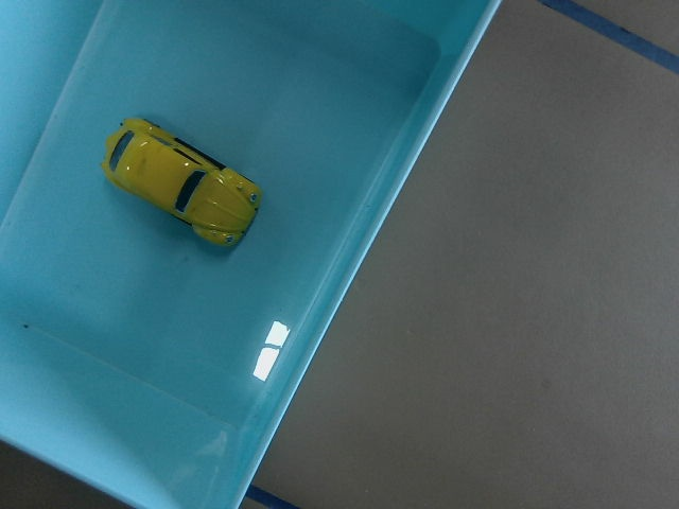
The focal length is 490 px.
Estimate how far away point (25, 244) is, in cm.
34.4
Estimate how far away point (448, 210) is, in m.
0.339
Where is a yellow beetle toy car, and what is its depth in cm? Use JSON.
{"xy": [150, 163], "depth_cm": 29.7}
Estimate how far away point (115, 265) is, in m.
0.344
